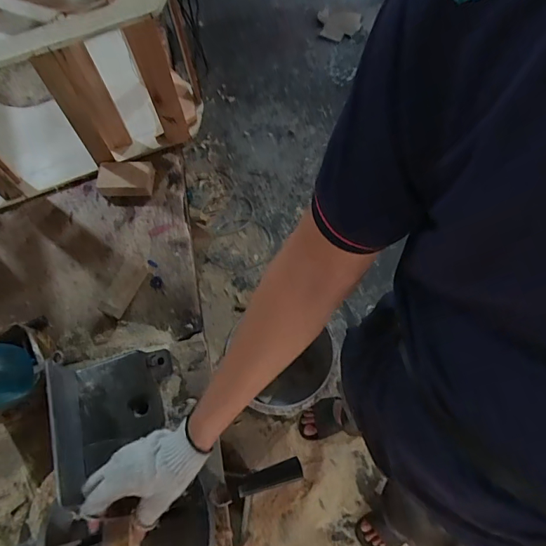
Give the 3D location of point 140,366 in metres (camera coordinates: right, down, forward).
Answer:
(-0.193, 0.136, 0.614)

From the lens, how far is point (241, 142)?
167.3 cm

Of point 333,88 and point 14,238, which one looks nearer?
point 14,238

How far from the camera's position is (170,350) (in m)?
0.67

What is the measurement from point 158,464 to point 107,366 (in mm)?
183

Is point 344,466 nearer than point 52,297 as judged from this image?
No

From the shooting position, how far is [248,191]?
5.243 feet

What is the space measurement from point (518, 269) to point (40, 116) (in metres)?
0.94

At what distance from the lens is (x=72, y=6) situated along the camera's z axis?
1.01m

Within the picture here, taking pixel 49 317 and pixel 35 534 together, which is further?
pixel 49 317

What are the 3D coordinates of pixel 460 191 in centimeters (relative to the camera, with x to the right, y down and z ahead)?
(10.5, -4.6, 23.7)

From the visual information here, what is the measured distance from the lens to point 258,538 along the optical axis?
1.18 meters

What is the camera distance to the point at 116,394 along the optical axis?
1.929 feet

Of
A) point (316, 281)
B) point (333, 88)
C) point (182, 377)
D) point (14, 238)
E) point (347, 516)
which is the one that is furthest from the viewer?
point (333, 88)

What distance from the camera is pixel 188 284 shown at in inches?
27.45

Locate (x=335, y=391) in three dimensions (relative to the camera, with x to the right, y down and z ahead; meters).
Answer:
(0.191, 0.361, 1.280)

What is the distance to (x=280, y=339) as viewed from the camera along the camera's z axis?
45.0 centimetres

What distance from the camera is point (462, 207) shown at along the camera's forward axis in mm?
241

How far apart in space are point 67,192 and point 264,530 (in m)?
1.03

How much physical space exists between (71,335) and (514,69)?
68.4cm

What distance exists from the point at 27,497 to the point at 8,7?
1.09 m

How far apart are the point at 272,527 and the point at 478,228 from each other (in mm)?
1213

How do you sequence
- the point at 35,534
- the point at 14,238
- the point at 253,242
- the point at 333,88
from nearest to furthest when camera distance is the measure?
the point at 35,534 < the point at 14,238 < the point at 253,242 < the point at 333,88
